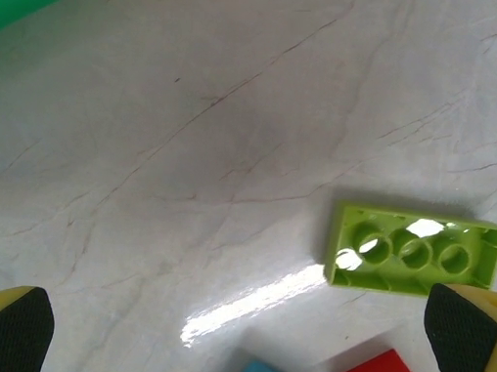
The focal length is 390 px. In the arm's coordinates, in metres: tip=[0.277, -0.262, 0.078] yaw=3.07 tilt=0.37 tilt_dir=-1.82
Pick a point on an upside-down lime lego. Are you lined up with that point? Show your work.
Upside-down lime lego: pixel (414, 248)
Going straight down, the gripper lands at: (226, 235)
Gap right in the image ≈ 0.073 m
Gap up in the image ≈ -0.005 m
Image right, in the arm's axes = (cos(yaw), sin(yaw)) = (cos(3.07), sin(3.07)) = (-0.997, 0.072)
Image up, in the arm's axes = (-sin(yaw), cos(yaw)) = (-0.072, -0.997)
Move = gap right × image right + gap up × image up = 0.073 × (-0.997, 0.072) + (-0.005) × (-0.072, -0.997) = (-0.072, 0.010) m
Target = tip + move = (0.277, -0.262) + (-0.072, 0.010) = (0.205, -0.252) m
Distance to move = √((-0.072)² + 0.010²) = 0.073 m
Lined up (within 0.02 m)? 0.073 ≥ 0.02, so no
